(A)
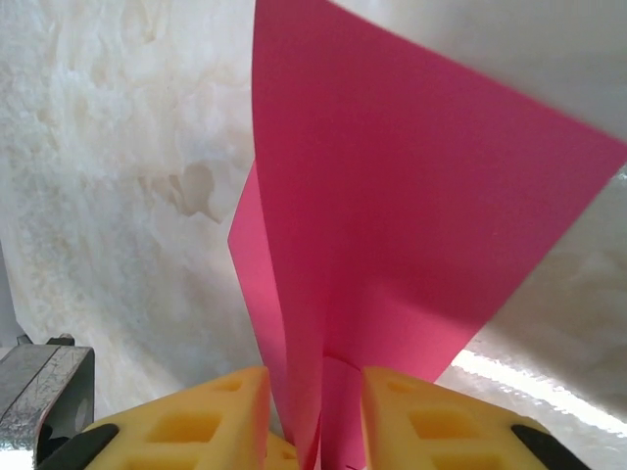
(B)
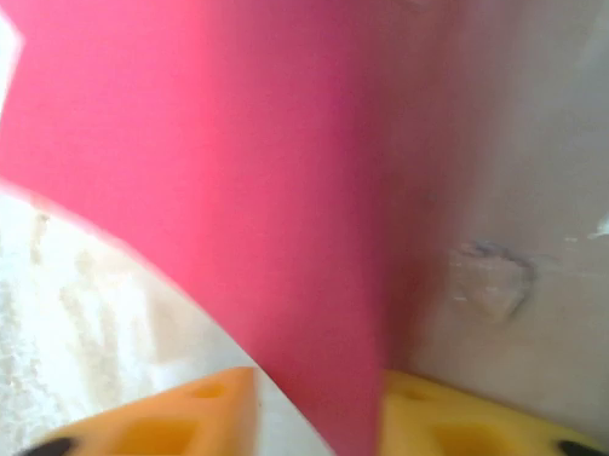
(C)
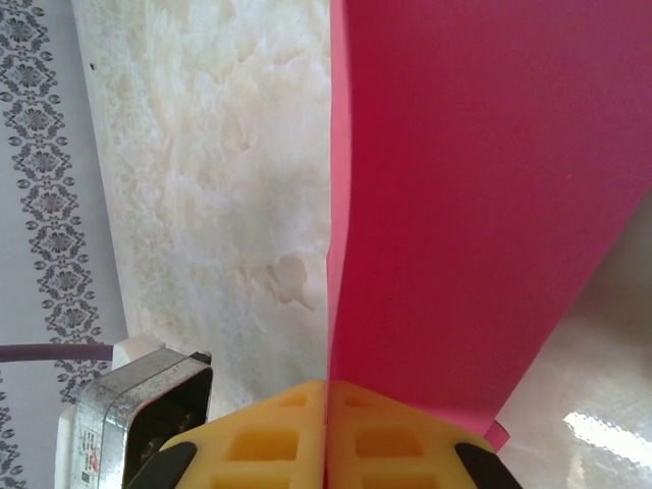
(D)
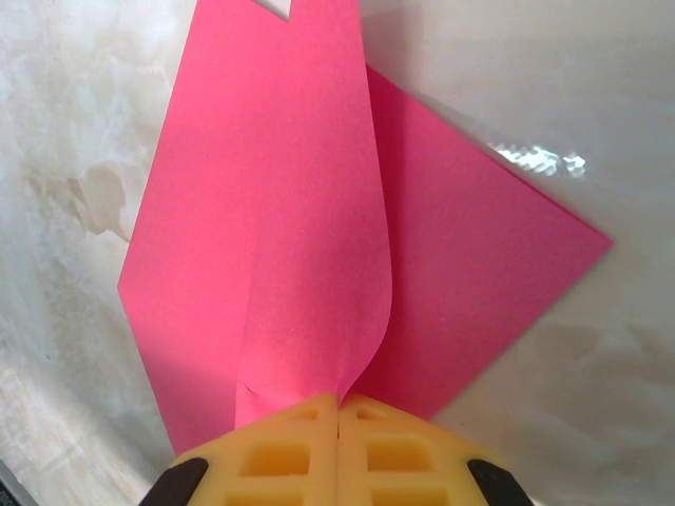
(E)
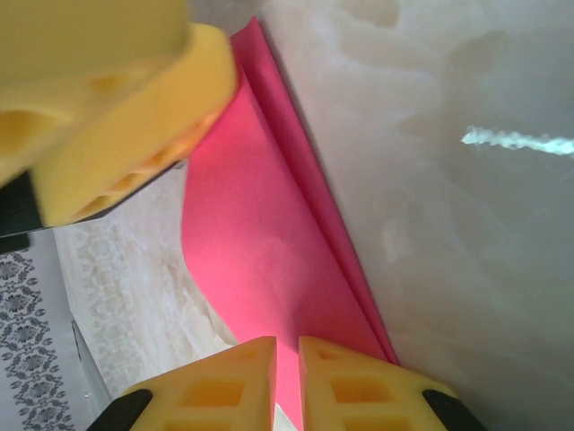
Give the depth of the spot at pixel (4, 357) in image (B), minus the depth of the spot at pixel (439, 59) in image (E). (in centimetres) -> 31.2 centimeters
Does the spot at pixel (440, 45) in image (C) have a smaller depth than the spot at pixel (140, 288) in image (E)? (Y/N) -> Y
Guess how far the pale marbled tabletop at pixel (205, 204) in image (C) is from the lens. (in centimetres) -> 27.7 centimeters
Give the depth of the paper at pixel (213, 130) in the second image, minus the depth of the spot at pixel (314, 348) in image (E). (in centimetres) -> 3.6 centimeters
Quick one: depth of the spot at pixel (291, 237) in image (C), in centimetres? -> 19.6 centimeters
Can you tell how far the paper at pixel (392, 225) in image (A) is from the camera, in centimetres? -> 11.1 centimeters
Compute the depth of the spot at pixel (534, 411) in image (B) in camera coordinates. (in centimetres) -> 7.2 centimeters
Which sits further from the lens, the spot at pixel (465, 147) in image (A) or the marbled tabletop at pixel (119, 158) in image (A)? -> The marbled tabletop at pixel (119, 158) in image (A)
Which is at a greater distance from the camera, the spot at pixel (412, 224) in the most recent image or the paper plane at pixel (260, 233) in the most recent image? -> The paper plane at pixel (260, 233) in the most recent image
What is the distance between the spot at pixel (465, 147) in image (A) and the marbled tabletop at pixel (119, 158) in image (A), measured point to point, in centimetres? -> 20.9 centimeters
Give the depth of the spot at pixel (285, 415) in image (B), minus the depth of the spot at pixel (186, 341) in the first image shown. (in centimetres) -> -10.0 centimeters
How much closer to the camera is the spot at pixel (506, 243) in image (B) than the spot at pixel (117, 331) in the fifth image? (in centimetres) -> 23.4 centimeters
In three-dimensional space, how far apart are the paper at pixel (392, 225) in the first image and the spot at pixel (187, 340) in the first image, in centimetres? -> 15.6 centimeters
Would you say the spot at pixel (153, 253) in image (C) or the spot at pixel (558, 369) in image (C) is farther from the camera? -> The spot at pixel (153, 253) in image (C)
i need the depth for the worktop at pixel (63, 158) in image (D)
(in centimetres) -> 15.5 centimeters
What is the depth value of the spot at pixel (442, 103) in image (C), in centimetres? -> 9.6 centimeters
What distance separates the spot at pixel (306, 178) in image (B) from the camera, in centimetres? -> 9.8 centimeters
